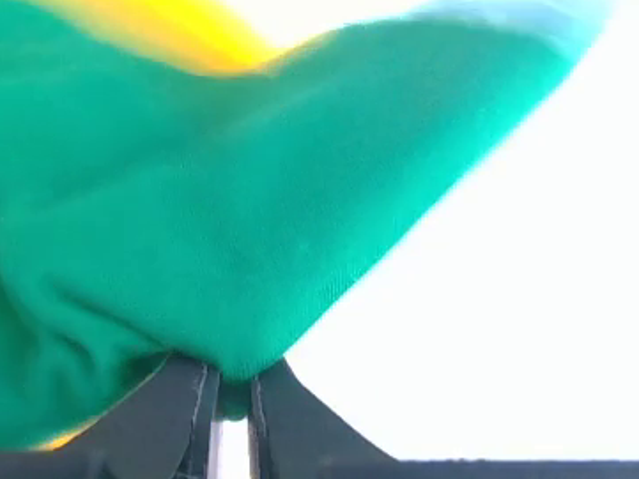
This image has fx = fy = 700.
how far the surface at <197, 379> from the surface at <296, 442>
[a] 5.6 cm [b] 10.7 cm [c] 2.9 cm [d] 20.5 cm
c

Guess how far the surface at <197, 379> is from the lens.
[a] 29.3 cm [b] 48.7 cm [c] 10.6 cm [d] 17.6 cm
c

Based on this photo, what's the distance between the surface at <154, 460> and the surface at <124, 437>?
0.9 cm

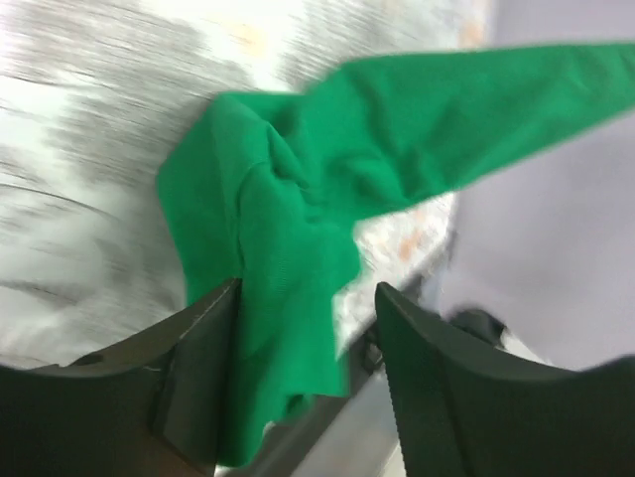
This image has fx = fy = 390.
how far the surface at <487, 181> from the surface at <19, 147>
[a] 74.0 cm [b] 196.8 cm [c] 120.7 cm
a

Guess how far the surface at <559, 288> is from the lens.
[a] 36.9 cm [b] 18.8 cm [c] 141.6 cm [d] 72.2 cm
d

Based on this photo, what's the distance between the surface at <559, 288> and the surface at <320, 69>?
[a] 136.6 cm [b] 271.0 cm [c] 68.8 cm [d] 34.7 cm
c

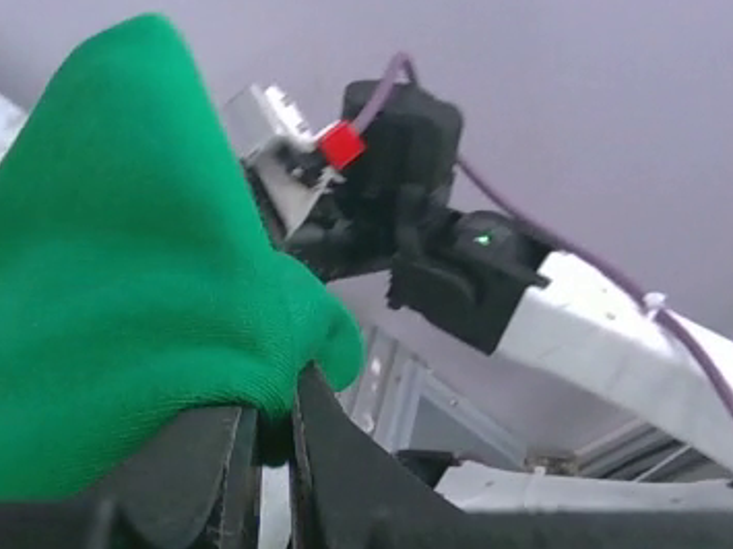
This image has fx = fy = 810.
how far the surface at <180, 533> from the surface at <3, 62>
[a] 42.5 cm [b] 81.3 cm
b

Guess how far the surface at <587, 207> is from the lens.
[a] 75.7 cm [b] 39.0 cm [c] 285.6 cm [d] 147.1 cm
a

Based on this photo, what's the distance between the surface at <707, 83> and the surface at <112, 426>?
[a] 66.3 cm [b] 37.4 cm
a

